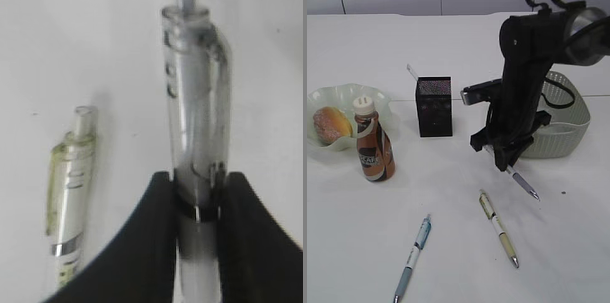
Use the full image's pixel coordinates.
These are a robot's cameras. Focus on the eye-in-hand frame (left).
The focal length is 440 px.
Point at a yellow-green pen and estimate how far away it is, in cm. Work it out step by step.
Location: (70, 182)
Edge pixels: (47, 193), (88, 197)
Size in the image = √((88 − 47)² + (197 − 193)²) = 41 px
Physical size ≈ 1.5 cm
Distance = focal length × physical size / size in the image = 440 × 1.5 / 41 = 16.1 cm
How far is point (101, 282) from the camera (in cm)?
7.0
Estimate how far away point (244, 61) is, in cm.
15.3
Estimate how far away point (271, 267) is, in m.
0.07
